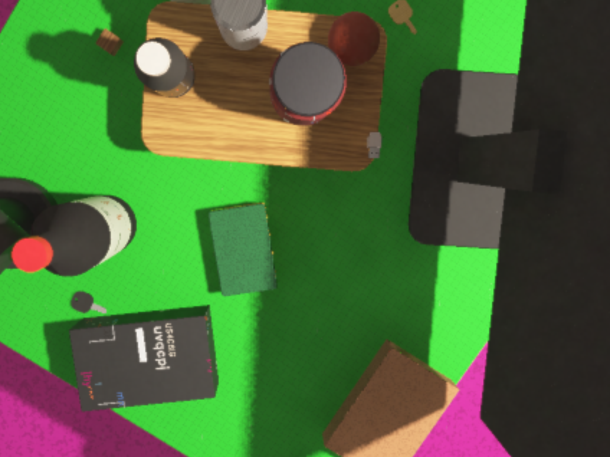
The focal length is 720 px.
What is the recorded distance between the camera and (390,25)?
0.915 m

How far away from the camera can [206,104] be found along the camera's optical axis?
0.832m

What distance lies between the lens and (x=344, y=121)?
0.841 metres

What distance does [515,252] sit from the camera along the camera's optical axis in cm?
76.6

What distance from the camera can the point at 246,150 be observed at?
839mm

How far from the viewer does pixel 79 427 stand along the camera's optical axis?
5.340 feet

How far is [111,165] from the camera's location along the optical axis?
36.05 inches

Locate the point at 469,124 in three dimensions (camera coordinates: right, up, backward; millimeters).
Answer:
(205, 130, -921)

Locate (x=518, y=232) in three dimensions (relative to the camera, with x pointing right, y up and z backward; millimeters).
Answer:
(222, -4, -762)

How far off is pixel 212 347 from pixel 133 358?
0.101 metres

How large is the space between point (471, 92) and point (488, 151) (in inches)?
5.70

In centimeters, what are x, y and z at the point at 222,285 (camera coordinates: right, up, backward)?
(-10.4, -7.1, -90.2)

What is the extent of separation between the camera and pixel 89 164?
2.999 ft

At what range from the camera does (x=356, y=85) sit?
0.838 meters
